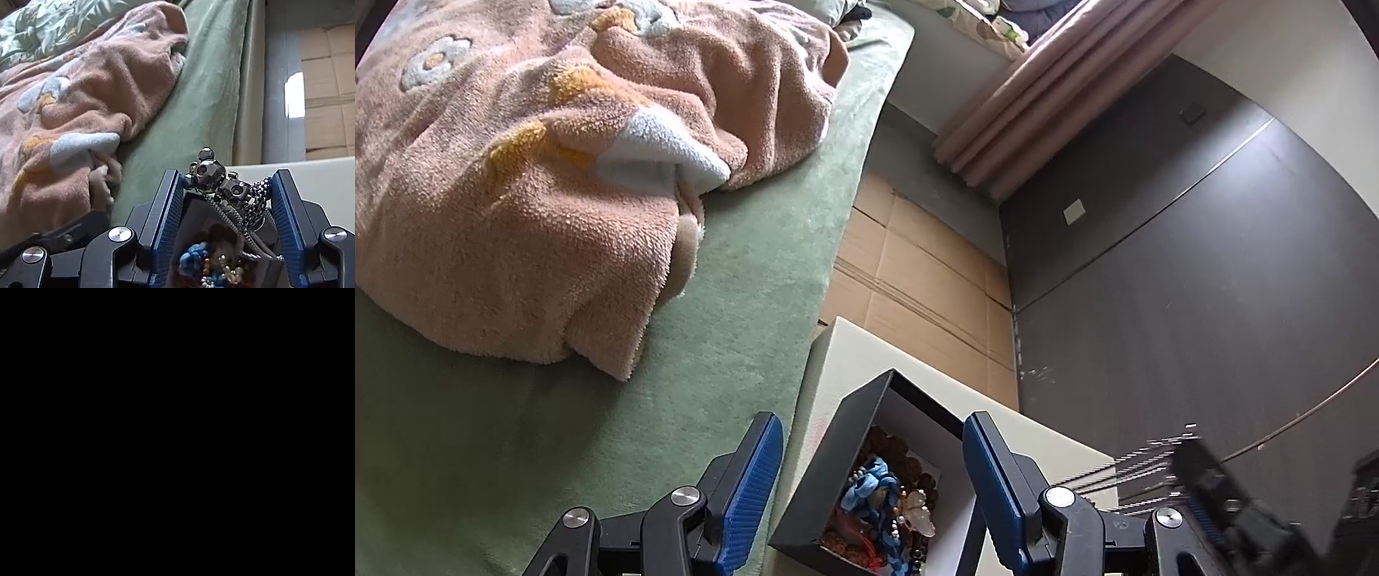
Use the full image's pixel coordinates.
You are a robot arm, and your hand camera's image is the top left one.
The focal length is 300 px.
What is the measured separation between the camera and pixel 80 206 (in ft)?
1.161

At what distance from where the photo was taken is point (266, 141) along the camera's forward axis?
0.920m

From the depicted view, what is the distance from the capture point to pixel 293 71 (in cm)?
106.5

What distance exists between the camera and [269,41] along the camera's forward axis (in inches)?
49.20

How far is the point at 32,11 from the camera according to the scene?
1.103 m

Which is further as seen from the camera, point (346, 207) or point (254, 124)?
point (254, 124)

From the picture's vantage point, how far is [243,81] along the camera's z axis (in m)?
0.728

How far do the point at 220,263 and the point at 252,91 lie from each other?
1.889 feet

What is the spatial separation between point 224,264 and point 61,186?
0.733 feet

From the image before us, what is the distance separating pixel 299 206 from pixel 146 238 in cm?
4.8

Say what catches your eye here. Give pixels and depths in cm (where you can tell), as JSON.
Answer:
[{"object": "box", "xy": [221, 283], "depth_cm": 25.1}, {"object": "silver beaded chain", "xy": [230, 191]}]

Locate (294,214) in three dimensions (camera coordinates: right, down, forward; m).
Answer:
(0.035, 0.023, 0.084)

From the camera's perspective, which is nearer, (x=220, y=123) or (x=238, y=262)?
(x=238, y=262)

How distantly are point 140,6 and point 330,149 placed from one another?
2.191ft

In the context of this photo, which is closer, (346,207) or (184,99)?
(346,207)

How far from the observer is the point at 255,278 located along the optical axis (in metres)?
0.250

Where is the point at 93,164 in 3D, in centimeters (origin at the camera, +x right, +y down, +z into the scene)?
(-11.8, 3.1, 40.7)

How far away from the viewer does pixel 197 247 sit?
27.0 centimetres
